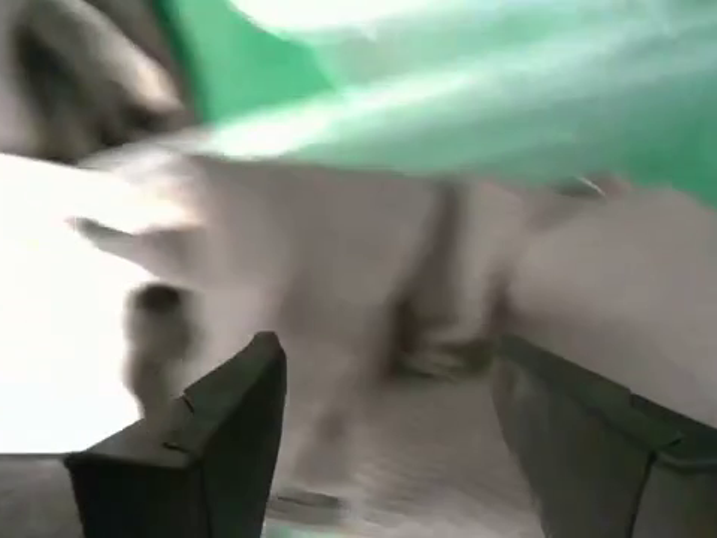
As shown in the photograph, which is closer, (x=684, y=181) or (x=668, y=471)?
(x=668, y=471)

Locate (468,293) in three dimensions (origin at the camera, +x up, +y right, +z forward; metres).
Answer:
(-0.009, 0.042, 0.186)

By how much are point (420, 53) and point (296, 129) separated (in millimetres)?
89

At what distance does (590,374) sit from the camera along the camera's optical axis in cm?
8.4

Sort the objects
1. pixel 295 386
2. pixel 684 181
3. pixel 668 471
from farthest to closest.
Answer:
pixel 684 181 > pixel 295 386 > pixel 668 471

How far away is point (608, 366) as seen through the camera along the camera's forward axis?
7.09 inches

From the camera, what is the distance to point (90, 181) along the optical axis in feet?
0.82

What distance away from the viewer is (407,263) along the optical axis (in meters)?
0.18

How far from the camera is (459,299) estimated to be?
0.19 meters

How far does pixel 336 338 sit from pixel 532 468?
99 mm

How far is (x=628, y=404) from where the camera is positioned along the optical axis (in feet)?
0.24

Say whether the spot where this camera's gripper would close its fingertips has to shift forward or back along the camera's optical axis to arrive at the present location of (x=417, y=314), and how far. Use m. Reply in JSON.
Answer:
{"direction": "forward", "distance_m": 0.075}

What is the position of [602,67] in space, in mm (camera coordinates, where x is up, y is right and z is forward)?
(116, 141, 283)

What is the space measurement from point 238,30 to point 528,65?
0.18 meters

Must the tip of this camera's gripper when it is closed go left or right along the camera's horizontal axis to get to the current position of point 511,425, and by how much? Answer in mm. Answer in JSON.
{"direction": "right", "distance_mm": 24}

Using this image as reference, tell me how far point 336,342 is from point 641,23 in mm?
260

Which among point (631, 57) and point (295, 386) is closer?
point (295, 386)

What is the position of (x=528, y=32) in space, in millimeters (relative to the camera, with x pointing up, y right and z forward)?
(140, 100, 289)

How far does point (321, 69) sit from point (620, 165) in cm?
18.7

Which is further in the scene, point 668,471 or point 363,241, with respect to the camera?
point 363,241

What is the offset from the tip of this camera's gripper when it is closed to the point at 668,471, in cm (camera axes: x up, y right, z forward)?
(-0.3, 2.9, -5.4)

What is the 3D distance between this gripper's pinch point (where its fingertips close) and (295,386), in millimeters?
75

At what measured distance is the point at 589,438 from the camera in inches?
2.78

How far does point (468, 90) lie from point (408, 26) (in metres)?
0.06

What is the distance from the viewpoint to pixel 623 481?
6.4 centimetres

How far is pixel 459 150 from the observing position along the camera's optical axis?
0.29 meters

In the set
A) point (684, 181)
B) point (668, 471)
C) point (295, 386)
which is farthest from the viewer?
point (684, 181)
